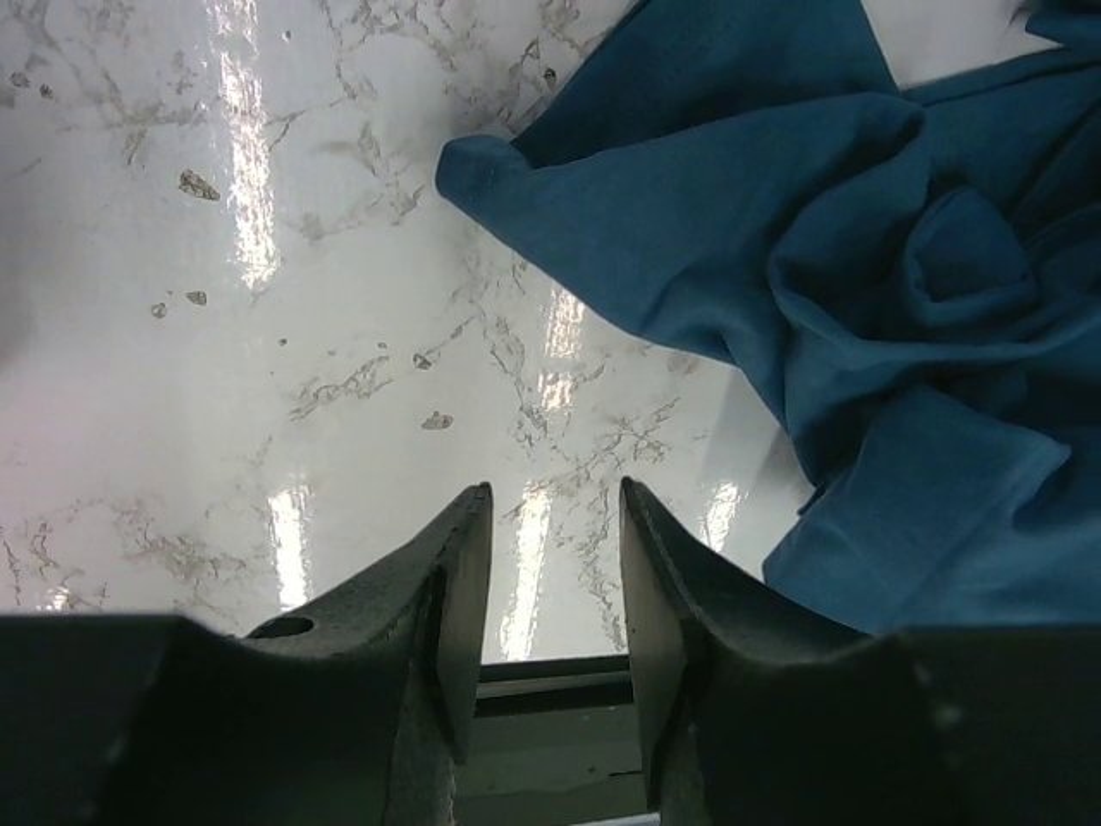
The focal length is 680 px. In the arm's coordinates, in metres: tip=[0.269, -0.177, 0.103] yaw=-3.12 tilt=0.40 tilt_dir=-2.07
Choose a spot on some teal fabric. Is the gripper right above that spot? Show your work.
Teal fabric: at (731, 184)
Where the gripper would land: (497, 331)
Error right in the image ≈ 0.069 m
Error up in the image ≈ 0.050 m
Image right, in the arm's axes = (cos(yaw), sin(yaw)) = (cos(-3.12), sin(-3.12)) = (-1.000, -0.022)
Image up, in the arm's axes = (-sin(yaw), cos(yaw)) = (0.022, -1.000)
Move = error right * image right + error up * image up = 0.069 * (-1.000, -0.022) + 0.050 * (0.022, -1.000) = (-0.068, -0.052) m
New position = tip + move = (0.269, -0.177) + (-0.068, -0.052) = (0.201, -0.229) m
Length of the move = sqrt((-0.068)^2 + (-0.052)^2) = 0.086 m
Lined up (within 0.02 m)? 0.086 >= 0.02, so no
